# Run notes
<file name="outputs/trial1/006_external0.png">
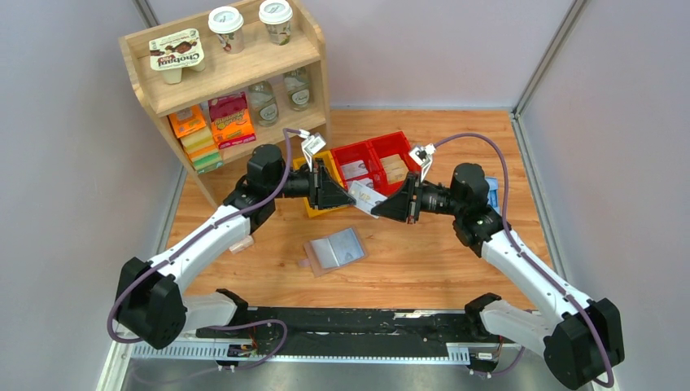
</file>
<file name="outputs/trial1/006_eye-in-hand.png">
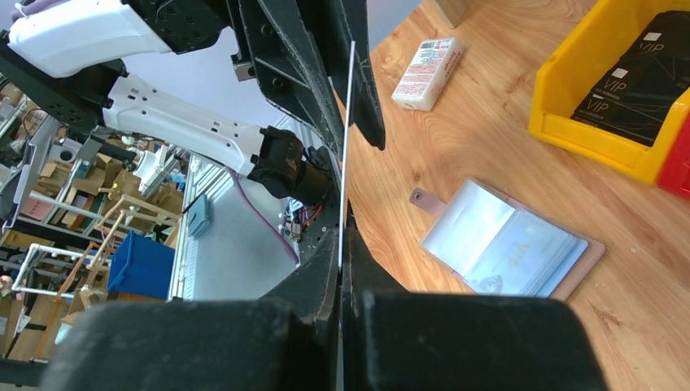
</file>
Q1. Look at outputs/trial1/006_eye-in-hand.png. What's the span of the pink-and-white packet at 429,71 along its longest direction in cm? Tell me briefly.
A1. I'd say 11.7 cm.

